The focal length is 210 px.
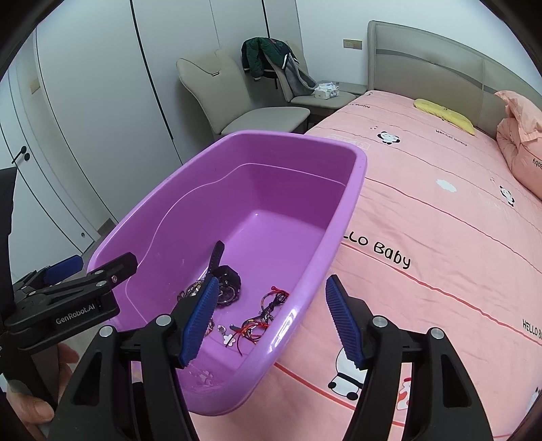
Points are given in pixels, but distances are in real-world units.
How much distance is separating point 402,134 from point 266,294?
83.9cm

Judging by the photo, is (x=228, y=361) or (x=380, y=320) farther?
(x=228, y=361)

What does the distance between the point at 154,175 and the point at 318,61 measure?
175.2cm

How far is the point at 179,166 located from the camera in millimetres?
1093

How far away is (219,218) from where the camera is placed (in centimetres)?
38.4

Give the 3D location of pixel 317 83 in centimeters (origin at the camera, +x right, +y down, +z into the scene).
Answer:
(29.7, -97.2, 109.9)

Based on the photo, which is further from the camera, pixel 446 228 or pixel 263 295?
pixel 446 228

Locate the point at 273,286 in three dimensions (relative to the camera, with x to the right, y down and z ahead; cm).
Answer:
(0.2, 9.2, 33.9)

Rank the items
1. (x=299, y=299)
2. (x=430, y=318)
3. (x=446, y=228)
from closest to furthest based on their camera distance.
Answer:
(x=299, y=299)
(x=430, y=318)
(x=446, y=228)

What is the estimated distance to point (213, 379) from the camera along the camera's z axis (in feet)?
0.806

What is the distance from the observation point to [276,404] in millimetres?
216

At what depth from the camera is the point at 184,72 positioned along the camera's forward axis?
0.698 meters

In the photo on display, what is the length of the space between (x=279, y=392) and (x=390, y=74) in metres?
1.829

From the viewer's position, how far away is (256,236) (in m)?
0.418

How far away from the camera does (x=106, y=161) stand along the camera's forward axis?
72.1cm

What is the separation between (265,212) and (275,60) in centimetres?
113.2

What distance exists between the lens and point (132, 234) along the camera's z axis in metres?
0.236

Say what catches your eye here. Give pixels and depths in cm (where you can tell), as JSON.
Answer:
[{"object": "watch", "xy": [227, 282], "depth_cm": 30.4}, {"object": "red cord bracelets", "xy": [261, 319]}]
